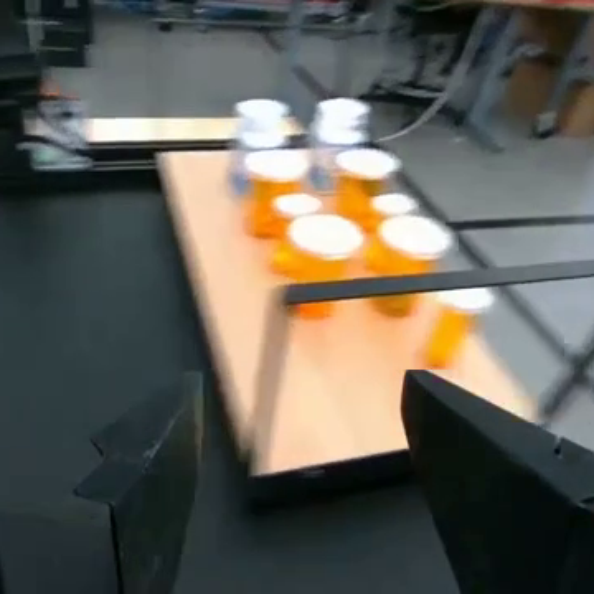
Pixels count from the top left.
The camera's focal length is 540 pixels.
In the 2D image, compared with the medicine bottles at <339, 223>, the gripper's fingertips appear lower.
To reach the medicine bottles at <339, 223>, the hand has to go right.
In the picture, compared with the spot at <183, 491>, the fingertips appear higher.
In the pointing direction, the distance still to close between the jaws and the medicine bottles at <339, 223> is 28.2 cm.
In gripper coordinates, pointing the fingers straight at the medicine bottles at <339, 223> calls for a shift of 5.3 cm to the right and 2.8 cm down.
